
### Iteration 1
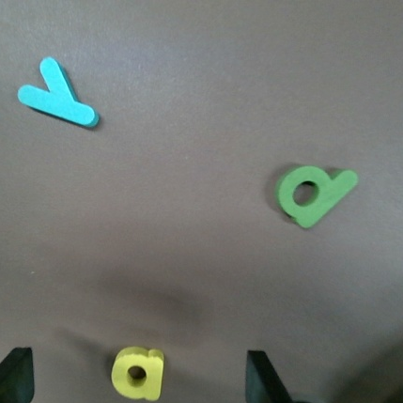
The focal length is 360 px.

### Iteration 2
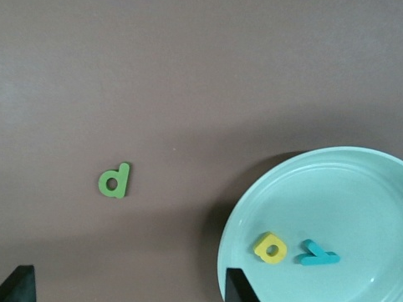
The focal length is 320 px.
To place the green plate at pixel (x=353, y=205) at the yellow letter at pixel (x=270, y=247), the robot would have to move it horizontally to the left in the image.
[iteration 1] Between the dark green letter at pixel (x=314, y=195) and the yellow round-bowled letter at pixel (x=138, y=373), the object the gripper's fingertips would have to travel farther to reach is the dark green letter.
